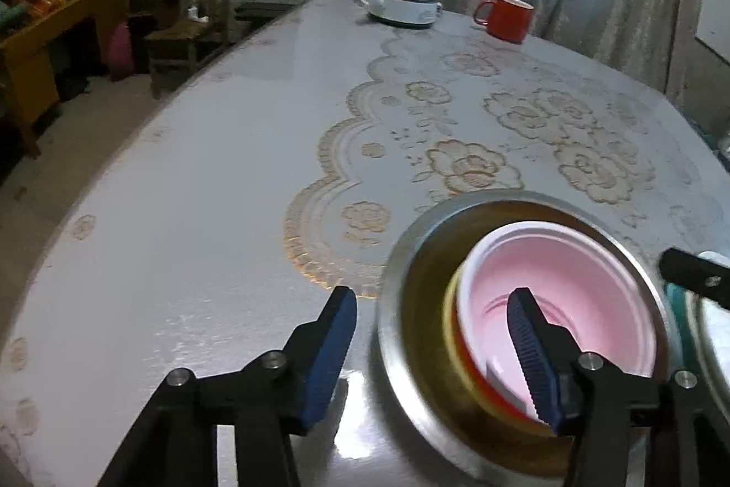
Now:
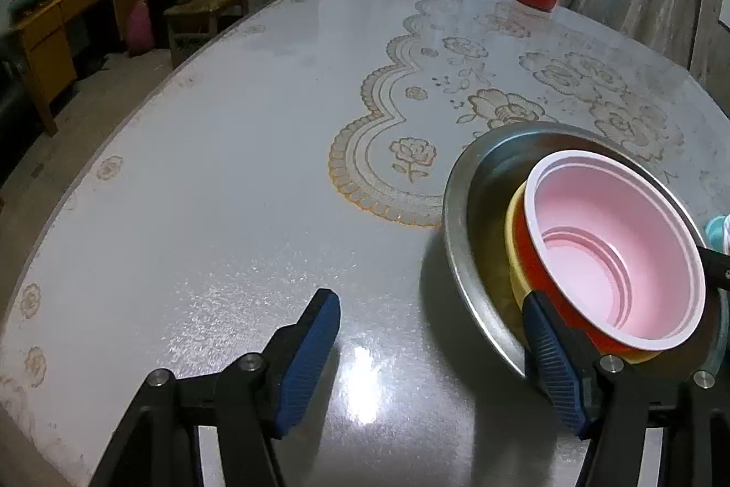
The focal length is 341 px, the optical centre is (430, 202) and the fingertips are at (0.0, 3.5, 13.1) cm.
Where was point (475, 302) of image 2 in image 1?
[406, 392]
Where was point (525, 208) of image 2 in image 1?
[460, 295]
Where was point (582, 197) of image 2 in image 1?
[529, 266]
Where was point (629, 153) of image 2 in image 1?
[590, 205]
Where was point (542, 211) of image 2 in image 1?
[488, 281]
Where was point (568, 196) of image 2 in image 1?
[519, 264]
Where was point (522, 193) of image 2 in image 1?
[460, 277]
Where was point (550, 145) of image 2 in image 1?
[497, 214]
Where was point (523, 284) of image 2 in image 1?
[458, 371]
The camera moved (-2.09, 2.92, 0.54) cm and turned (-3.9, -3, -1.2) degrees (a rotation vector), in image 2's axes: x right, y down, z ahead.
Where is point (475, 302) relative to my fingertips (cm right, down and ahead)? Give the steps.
In image 1: (406, 392)
Lens distortion: too large to triangulate
Estimated depth: about 11.5 cm
Right of the camera: about 1.6 cm
Down from the camera: about 3.5 cm
Offset = (right, down, depth) - fingertips = (1.6, 3.5, 11.5) - (0.0, 3.5, 13.1) = (1.6, 0.0, -1.6) cm
Between the fingers? yes
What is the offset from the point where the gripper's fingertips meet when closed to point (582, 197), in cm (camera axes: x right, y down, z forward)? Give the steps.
In image 1: (529, 266)
Lens distortion: too large to triangulate
Estimated depth: about 18.7 cm
Right of the camera: about 9.0 cm
Down from the camera: about -0.3 cm
Offset = (right, down, depth) - fingertips = (9.0, -0.3, 18.7) - (0.0, 3.5, 13.1) = (9.0, -3.8, 5.6) cm
Between the fingers? no
